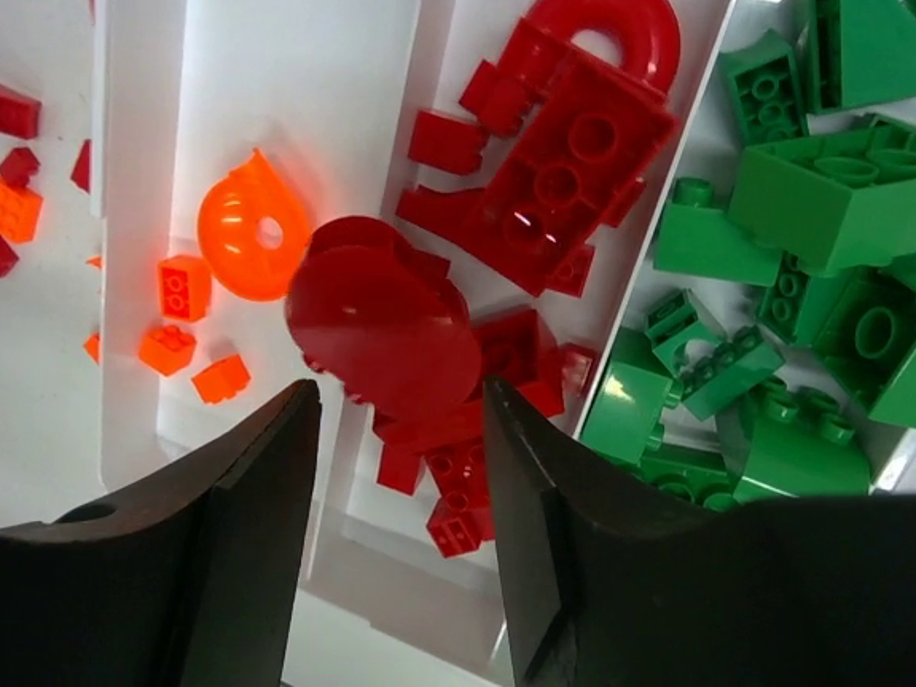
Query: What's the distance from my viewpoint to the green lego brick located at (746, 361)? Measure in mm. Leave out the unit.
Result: 191
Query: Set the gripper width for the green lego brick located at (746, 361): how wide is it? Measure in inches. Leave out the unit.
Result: 0.6
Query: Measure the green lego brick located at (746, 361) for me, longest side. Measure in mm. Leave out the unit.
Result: 31
